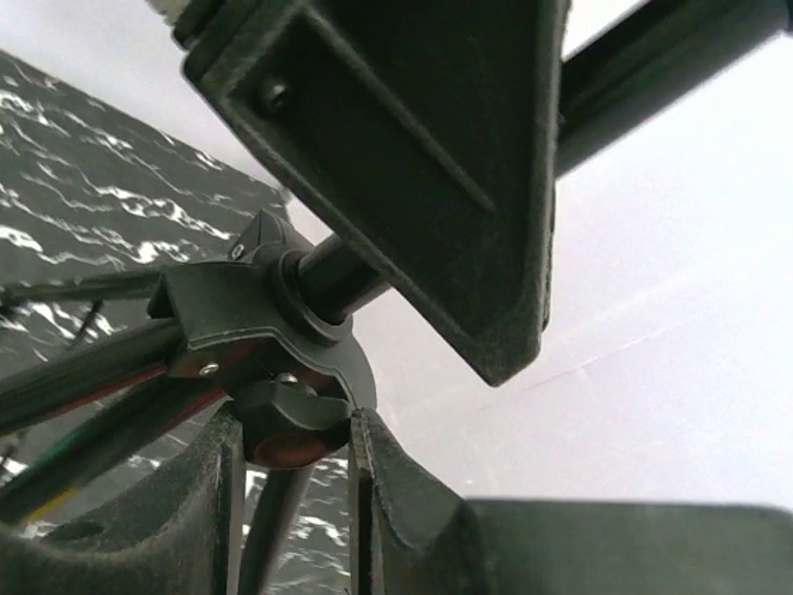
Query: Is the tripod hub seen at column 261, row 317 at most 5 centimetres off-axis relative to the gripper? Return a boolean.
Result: true
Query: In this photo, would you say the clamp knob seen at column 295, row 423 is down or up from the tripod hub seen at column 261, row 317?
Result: down
